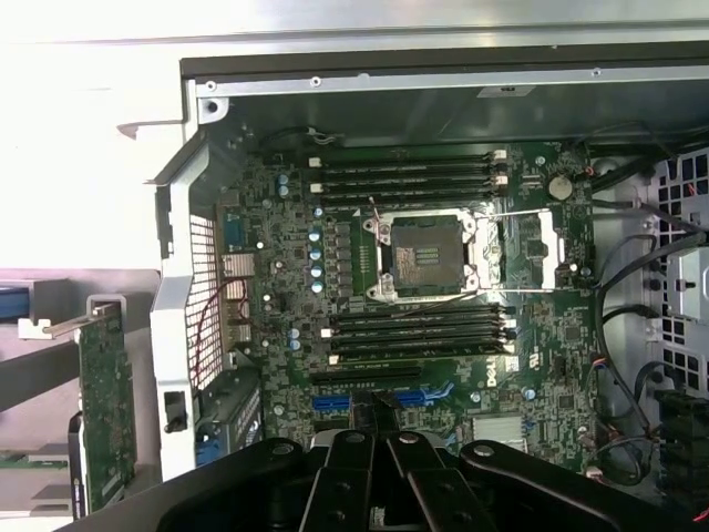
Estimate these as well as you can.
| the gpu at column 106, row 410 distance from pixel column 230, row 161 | 8.0 in. |
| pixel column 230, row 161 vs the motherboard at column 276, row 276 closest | Pixel column 230, row 161. |
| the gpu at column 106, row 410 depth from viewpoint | 12.4 in. |
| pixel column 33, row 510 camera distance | 13.7 in. |
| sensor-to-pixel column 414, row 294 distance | 14.1 in. |
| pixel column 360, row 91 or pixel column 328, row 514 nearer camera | Pixel column 328, row 514. |
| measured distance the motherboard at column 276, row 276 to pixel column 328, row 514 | 11.5 in. |
